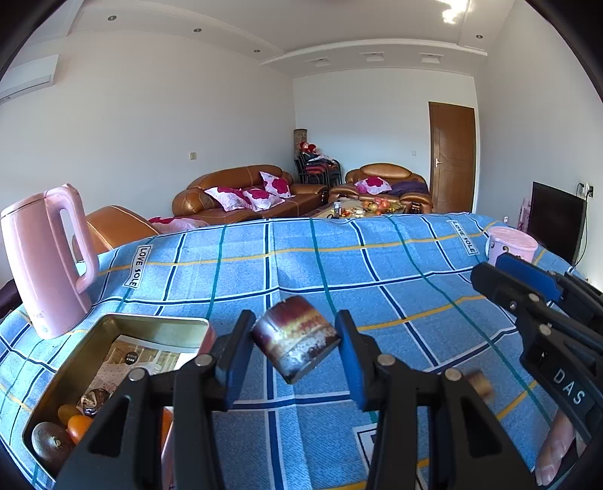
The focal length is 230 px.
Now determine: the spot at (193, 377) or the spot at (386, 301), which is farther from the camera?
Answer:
spot at (386, 301)
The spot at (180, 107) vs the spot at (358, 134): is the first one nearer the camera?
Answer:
Yep
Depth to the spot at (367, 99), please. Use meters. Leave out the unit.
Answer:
3.30
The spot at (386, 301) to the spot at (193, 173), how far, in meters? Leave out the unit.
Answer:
2.72
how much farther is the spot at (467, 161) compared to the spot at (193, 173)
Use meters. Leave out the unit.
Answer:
0.53
